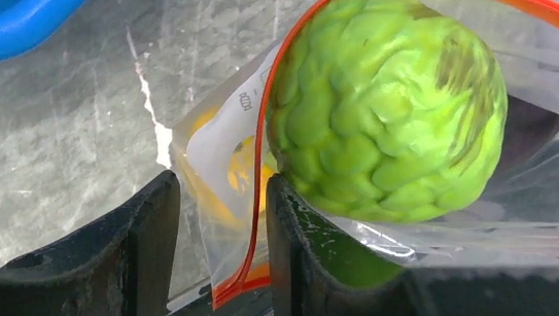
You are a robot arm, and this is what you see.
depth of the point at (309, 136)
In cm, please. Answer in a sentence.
From the lens, the point at (309, 136) is about 14.9 centimetres away.

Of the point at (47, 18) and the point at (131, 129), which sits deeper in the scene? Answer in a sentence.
From the camera's viewpoint, the farther of the point at (47, 18) and the point at (131, 129) is the point at (131, 129).

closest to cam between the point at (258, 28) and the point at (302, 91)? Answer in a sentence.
Between the point at (258, 28) and the point at (302, 91), the one more in the foreground is the point at (302, 91).

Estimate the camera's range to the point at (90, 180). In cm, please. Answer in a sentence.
The distance between the lens and the point at (90, 180) is 31.3 centimetres.

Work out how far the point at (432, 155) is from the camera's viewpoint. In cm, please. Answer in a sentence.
Measured from the camera, the point at (432, 155) is 14.2 centimetres away.

